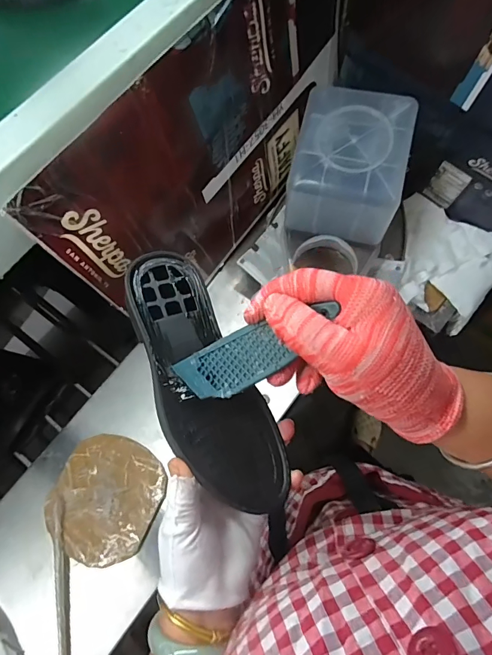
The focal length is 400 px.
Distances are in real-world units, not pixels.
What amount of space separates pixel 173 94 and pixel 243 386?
29.5 centimetres

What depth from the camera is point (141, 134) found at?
38.0 cm

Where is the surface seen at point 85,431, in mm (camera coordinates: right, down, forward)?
(-233, 151, 587)

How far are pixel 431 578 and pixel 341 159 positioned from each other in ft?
1.358

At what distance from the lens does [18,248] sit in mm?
372

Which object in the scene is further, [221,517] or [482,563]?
[221,517]

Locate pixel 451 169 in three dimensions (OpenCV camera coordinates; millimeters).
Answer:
(284, -220, 560)

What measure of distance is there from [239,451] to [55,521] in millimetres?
381

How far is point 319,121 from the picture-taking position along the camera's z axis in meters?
0.484

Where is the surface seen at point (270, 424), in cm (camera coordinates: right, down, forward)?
(1.8, 7.2, 30.2)

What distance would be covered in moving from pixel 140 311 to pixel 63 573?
0.424 meters

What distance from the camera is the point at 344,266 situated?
56.3cm

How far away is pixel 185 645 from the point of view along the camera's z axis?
0.280m

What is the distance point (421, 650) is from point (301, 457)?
1.329 feet

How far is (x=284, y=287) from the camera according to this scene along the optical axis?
0.765 feet

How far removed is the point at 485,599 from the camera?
0.205 m

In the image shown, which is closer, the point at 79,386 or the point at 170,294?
the point at 170,294

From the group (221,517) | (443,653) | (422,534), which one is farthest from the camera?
(221,517)

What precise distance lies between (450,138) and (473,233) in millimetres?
155

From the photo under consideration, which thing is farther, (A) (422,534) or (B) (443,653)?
(A) (422,534)

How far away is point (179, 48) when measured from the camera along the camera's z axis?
361mm

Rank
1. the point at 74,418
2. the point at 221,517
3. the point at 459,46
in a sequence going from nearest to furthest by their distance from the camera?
the point at 221,517
the point at 459,46
the point at 74,418

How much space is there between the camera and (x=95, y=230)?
0.402 m
